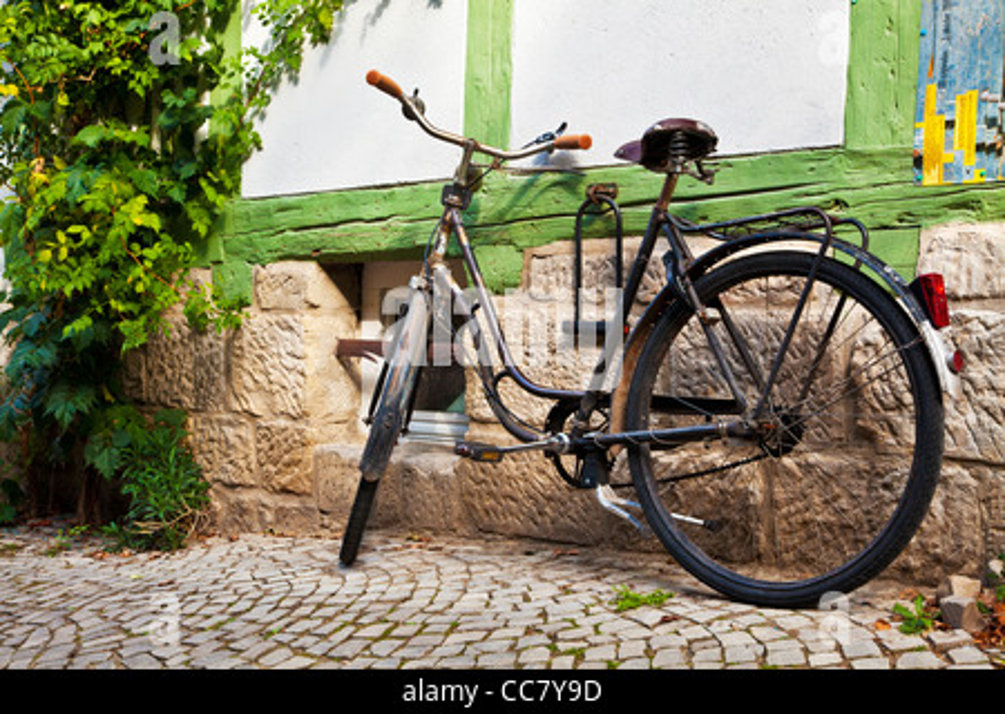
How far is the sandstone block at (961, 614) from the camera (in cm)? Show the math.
Opposite edges: (940, 615), (982, 615)
Physical size ≈ 10.3 cm
Size in pixels = 982 − 940 = 42 px
Focal length ≈ 960 px
Depth = focal length × physical size ÷ size in pixels = 960 × 10.3 ÷ 42 = 235.4 cm
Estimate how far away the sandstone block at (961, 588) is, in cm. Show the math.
Opposite edges: (937, 588), (981, 587)
Physical size ≈ 11.7 cm
Size in pixels = √((981 − 937)² + (588 − 587)²) = 44 px
Depth = focal length × physical size ÷ size in pixels = 960 × 11.7 ÷ 44 = 255.3 cm
